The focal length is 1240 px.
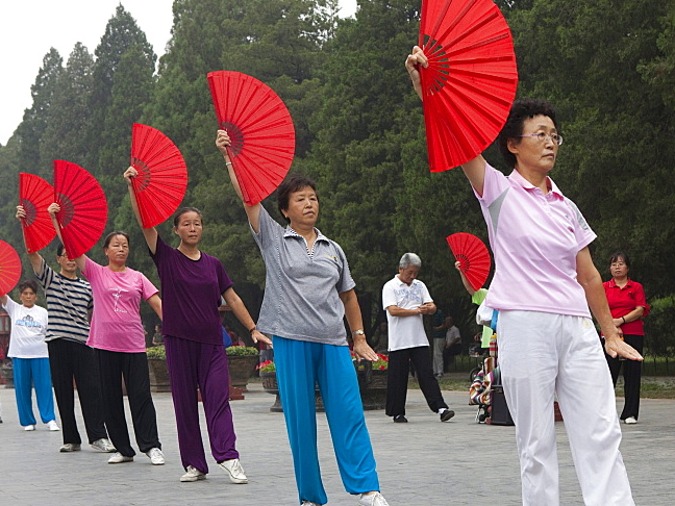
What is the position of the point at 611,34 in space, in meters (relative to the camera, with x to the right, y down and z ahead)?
(5.06, -4.02, 22.83)

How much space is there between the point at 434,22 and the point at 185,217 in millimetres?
4311

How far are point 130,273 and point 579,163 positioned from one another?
1306 centimetres

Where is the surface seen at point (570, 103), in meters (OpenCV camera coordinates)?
(4.58, -2.94, 24.38)

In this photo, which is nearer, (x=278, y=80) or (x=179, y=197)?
(x=179, y=197)

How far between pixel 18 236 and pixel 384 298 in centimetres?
5454

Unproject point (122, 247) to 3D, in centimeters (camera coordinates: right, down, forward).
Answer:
(-192, -5, 1117)

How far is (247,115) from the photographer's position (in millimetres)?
8092

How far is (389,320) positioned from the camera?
51.4 ft

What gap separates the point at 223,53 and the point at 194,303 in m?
37.9

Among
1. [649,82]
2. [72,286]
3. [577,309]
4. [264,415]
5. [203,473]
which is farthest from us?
[649,82]

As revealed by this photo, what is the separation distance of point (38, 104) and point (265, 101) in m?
66.1

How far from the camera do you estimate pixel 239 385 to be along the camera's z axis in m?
25.9

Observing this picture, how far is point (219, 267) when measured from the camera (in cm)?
976

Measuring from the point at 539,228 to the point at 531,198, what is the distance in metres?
0.16

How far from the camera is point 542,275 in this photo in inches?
212

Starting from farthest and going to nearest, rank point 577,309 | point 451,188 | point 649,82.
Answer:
point 451,188 > point 649,82 > point 577,309

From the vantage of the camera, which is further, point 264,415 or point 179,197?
point 264,415

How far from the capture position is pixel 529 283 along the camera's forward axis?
5.39 m

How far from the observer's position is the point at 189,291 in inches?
365

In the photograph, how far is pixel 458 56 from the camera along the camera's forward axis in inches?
220

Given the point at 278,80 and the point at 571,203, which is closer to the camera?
the point at 571,203

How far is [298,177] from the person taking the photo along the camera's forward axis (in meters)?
7.76
